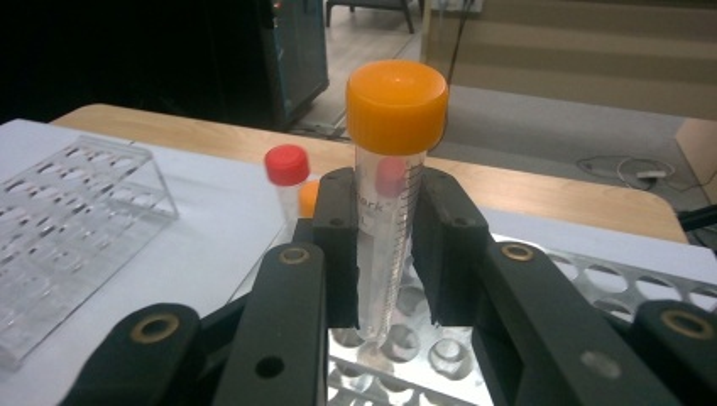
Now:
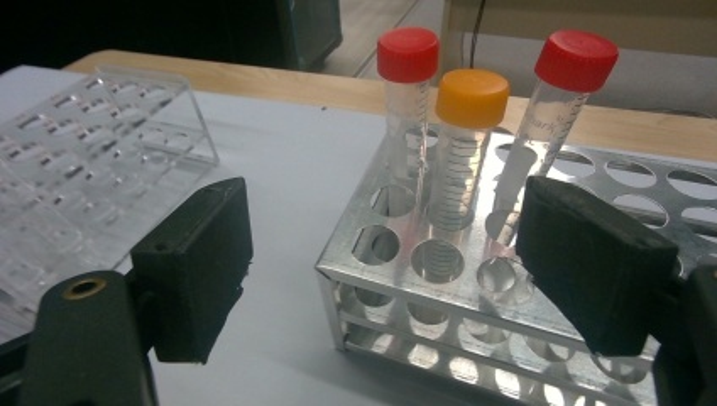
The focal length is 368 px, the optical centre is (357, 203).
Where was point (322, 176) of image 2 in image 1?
[265, 231]
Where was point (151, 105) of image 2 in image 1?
[119, 173]
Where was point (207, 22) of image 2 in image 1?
[198, 69]
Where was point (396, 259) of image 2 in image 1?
hidden
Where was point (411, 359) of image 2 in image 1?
hidden
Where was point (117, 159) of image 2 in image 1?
[88, 214]
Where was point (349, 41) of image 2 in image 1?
[336, 85]
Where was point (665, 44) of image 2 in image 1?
[618, 101]
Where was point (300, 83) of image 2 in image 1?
[264, 141]
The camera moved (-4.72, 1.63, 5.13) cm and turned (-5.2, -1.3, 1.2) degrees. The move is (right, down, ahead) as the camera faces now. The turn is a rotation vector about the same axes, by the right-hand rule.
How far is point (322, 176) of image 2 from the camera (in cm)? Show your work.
Same point in image 1: (265, 231)
Lens distortion: small
Corrected for the turn = (265, 231) rotated by (5.2, 1.3, -1.2) degrees = (274, 199)
Disparity in x = 274 - 322 = -48 px
Pixels from centre = 274 - 357 = -83 px
Depth = (focal length * move right - pixels from centre * move ahead) / disparity = (368 * (-4.72) - (-83) * 5.13) / (-48) = (-1736.96 - (-425.79)) / (-48) = -1311.17 / (-48) = 27.3 cm
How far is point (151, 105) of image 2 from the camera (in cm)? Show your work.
Same point in image 1: (119, 173)
Lens distortion: small
Corrected for the turn = (119, 173) rotated by (5.2, 1.3, -1.2) degrees = (127, 145)
Disparity in y = 145 - 105 = 40 px
Pixels from centre = 145 - 203 = -58 px
Depth = (focal length * move down - pixels from centre * move ahead) / disparity = (368 * 1.63 - (-58) * 5.13) / 40 = (599.84 - (-297.54)) / 40 = 897.38 / 40 = 22.4 cm
